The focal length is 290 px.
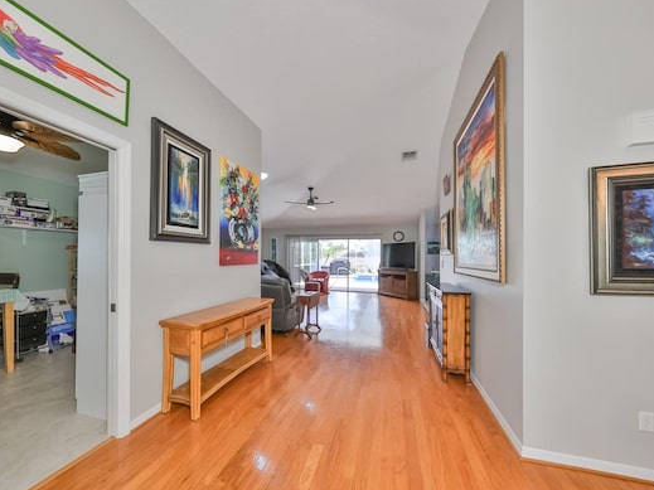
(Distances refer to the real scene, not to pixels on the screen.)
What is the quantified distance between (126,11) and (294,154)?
9.16 ft

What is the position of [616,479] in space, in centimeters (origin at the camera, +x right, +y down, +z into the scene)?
(154, 125, 151)

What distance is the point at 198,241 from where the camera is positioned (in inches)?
99.0

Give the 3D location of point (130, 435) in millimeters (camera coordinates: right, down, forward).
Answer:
(-1300, 1259, 1808)

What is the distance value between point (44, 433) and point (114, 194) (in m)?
1.65

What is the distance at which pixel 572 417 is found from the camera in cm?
162

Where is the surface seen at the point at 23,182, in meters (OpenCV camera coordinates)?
(-4.10, -0.84, 3.77)

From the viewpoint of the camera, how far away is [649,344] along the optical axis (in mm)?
1536

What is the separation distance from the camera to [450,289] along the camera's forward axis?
3.06 m

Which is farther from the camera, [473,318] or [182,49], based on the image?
[473,318]

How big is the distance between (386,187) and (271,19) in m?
5.07

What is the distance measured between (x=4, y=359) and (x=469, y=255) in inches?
198

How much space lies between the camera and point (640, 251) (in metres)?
1.57

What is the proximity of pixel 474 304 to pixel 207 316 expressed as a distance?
7.98 ft

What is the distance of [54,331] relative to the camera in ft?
11.7

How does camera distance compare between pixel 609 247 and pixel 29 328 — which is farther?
pixel 29 328

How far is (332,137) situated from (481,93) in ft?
7.91

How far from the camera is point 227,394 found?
238 cm

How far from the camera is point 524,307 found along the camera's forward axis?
5.57ft

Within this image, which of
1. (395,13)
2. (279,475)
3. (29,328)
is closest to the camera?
(279,475)

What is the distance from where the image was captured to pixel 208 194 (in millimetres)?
2629

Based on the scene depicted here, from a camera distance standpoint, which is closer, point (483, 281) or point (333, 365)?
point (483, 281)

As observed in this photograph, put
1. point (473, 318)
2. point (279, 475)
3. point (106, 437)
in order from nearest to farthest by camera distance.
1. point (279, 475)
2. point (106, 437)
3. point (473, 318)
